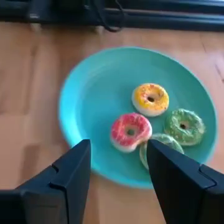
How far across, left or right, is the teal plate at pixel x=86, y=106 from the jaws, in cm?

3.2 to the left

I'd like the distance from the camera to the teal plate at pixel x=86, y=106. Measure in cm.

25.9

